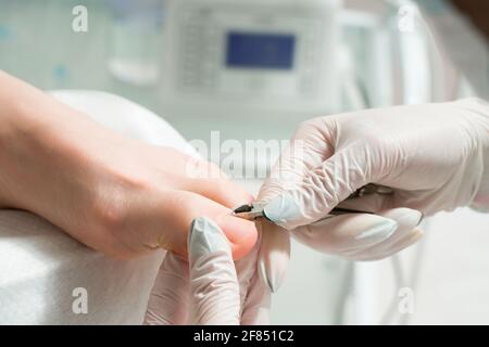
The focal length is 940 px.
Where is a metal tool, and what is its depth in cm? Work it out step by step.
Pixel: (336, 211)
Opposite edges: (233, 214), (392, 192)
Apparent span = √((392 − 233)² + (214 − 192)²) = 161 px
Real span ≈ 8.5 cm
Distance = focal length × real span / apparent span = 940 × 8.5 / 161 = 49.6 cm
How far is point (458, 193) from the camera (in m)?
0.56
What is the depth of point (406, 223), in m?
0.51
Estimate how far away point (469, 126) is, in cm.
53.4
